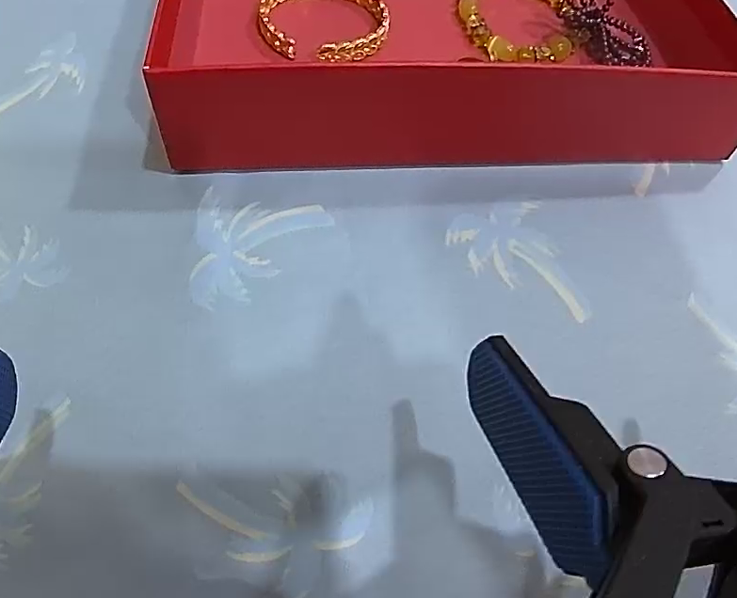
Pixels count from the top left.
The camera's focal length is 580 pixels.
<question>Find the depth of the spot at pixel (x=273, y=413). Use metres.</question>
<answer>Approx. 0.161 metres.</answer>
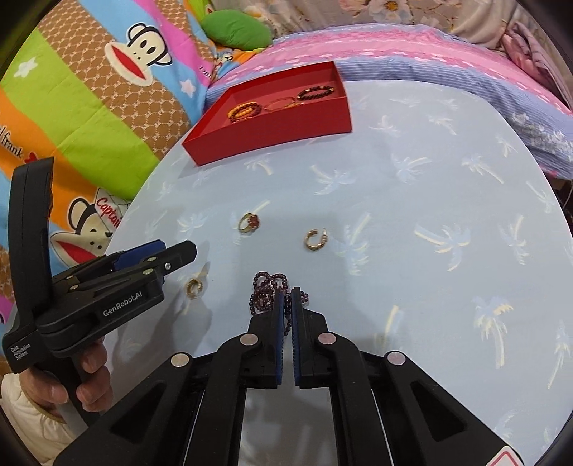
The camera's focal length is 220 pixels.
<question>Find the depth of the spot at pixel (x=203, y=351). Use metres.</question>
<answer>Approx. 0.160 metres.</answer>
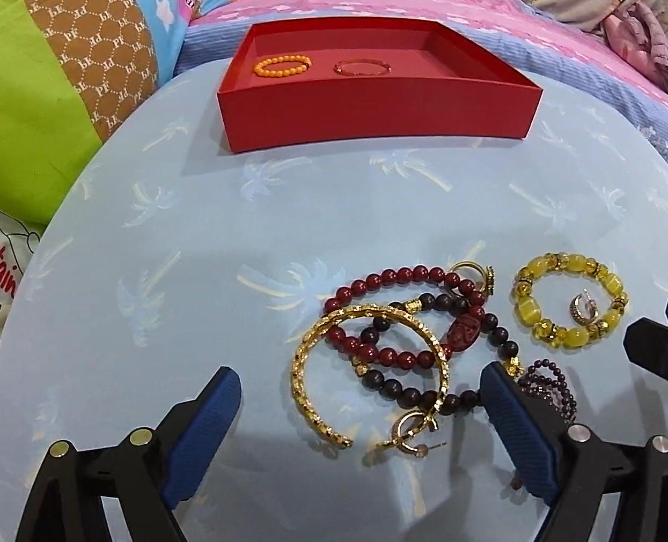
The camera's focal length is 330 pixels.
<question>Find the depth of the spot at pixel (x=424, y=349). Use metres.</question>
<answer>Approx. 0.134 metres.</answer>
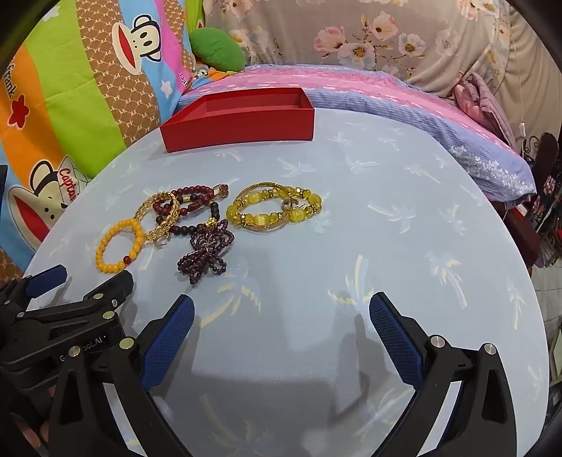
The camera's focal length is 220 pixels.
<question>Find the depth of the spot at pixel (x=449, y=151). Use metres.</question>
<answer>Approx. 0.427 metres.</answer>
